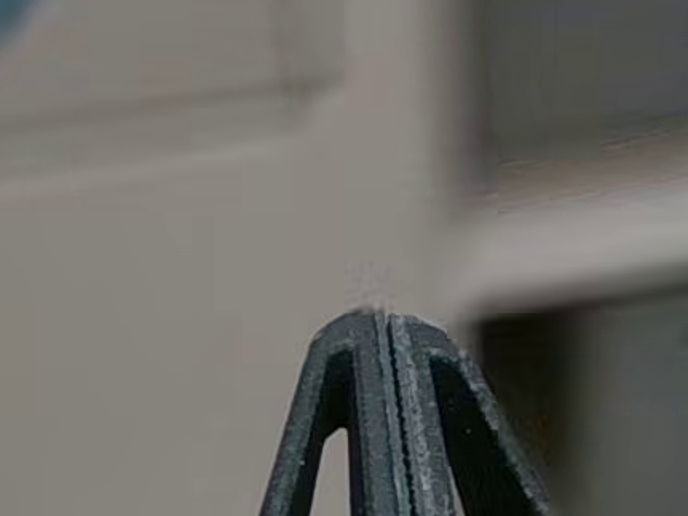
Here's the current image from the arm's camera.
<question>Tell me the distance between the camera and point (74, 131). (Unit: inches) Just the number.</question>
<answer>19.4</answer>
<question>Tell me the distance between point (237, 243) and point (296, 273). (Unit: inches) Just the number.</question>
<answer>1.4</answer>
<question>Does the camera see point (112, 262) from a shorter distance than point (677, 361)? Reply YES or NO.</question>
<answer>YES</answer>
<question>Point (237, 243): less than 11 inches from camera? Reply YES or NO.</question>
<answer>NO</answer>
<question>More than 10 inches between the camera and point (259, 216)? Reply YES or NO.</question>
<answer>YES</answer>
<question>Estimate the camera's range to point (154, 192). (Unit: inches) Just the number.</question>
<answer>19.6</answer>
<question>Calculate the distance from point (677, 361) to point (259, 216). (Unit: inches) Just the number.</question>
<answer>15.0</answer>
